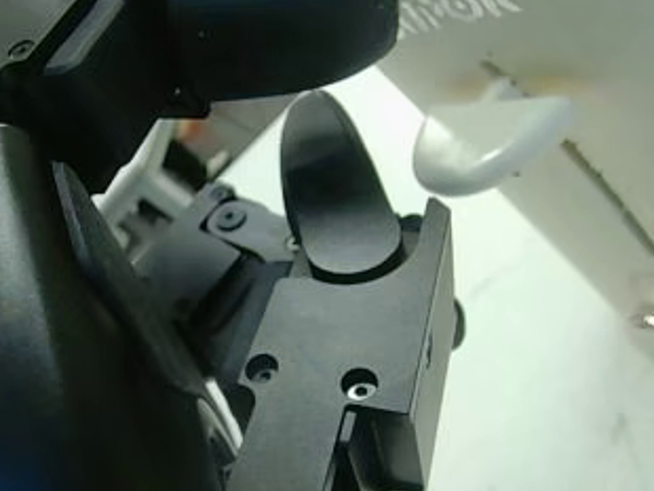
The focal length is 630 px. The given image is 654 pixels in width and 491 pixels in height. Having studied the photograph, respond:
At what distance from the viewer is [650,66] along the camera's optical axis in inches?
4.17

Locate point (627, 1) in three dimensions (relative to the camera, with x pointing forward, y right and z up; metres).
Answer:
(0.097, 0.042, 0.034)

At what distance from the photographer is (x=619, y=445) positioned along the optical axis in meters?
0.216

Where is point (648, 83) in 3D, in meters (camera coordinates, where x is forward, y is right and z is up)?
(0.110, 0.051, 0.026)

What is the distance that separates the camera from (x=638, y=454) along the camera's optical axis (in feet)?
0.692

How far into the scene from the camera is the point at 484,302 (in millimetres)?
306

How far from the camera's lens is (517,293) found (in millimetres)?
293

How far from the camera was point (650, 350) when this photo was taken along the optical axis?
6.84 inches

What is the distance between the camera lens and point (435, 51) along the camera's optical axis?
134mm

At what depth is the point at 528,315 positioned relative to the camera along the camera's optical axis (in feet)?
0.922

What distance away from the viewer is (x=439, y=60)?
0.136 metres

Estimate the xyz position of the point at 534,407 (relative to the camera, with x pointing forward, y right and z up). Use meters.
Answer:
(0.249, 0.079, -0.063)
